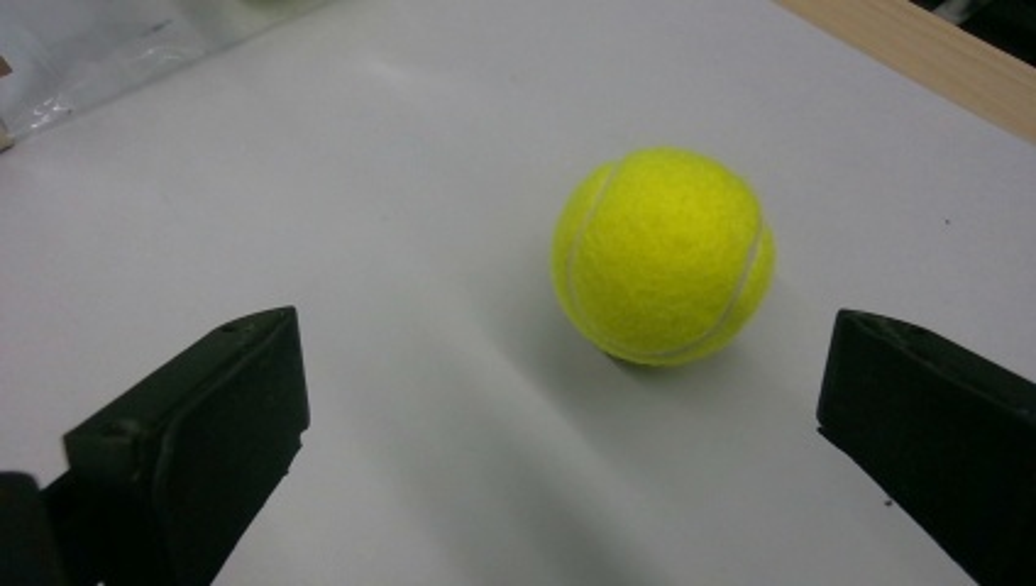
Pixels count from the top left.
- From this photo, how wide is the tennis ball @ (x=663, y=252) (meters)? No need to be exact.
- Just about 0.06 m.
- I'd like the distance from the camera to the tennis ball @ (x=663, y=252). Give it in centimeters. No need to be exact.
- I'd say 14 cm.
